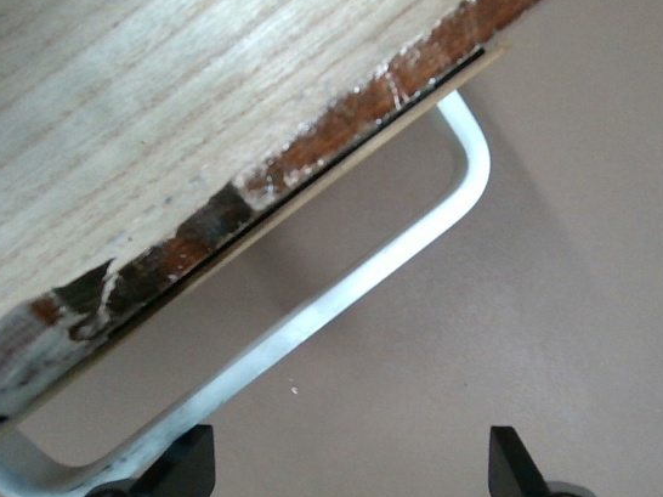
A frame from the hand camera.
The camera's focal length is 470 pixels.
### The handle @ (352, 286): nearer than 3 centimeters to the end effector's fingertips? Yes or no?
No.

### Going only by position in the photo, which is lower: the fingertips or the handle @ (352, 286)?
The fingertips.

